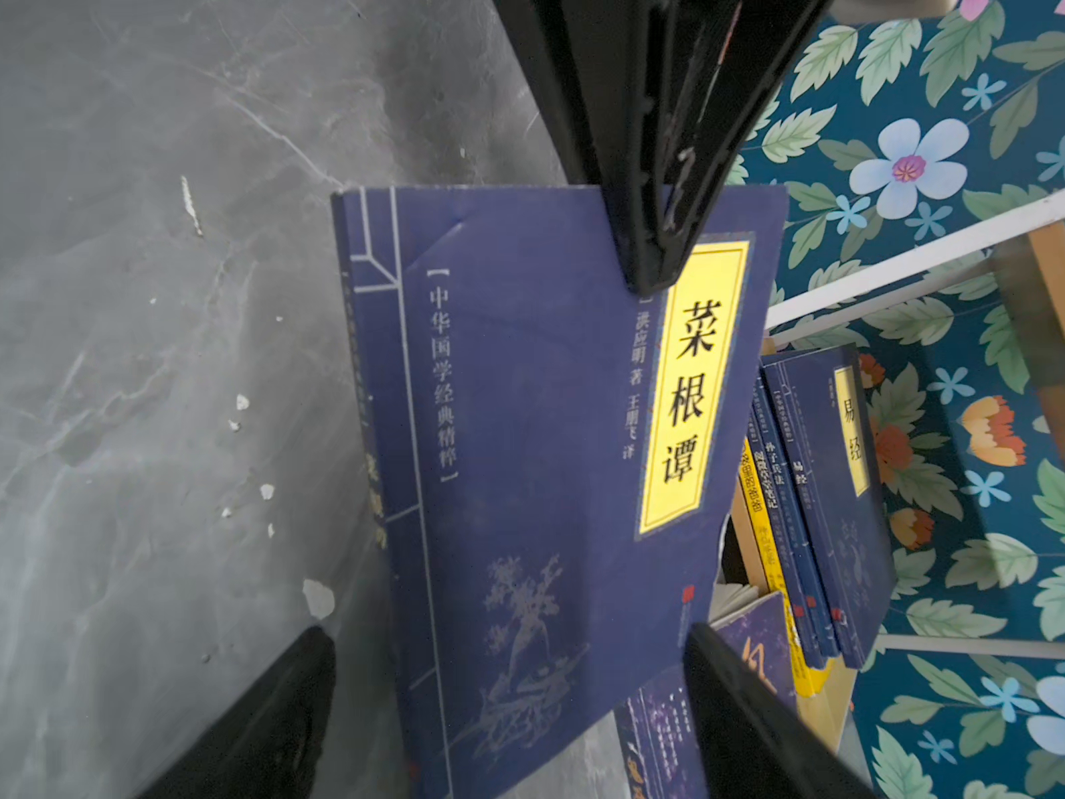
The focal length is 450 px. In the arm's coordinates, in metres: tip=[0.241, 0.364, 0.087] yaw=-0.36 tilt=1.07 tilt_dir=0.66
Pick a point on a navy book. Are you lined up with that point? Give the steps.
Navy book: pixel (526, 453)
Where the gripper would land if lowered vertically: (428, 636)
Error right in the picture ≈ 0.011 m
Error up in the picture ≈ 0.041 m
Picture right, in the arm's axes = (cos(yaw), sin(yaw)) = (cos(-0.36), sin(-0.36)) = (0.936, -0.352)
Picture up, in the arm's axes = (-sin(yaw), cos(yaw)) = (0.352, 0.936)
Move = error right × picture right + error up × picture up = 0.011 × (0.936, -0.352) + 0.041 × (0.352, 0.936) = (0.025, 0.035) m
Target = tip + move = (0.241, 0.364) + (0.025, 0.035) = (0.266, 0.399) m
Distance to move = √(0.025² + 0.035²) = 0.043 m
Lined up (within 0.02 m)? 0.043 ≥ 0.02, so no
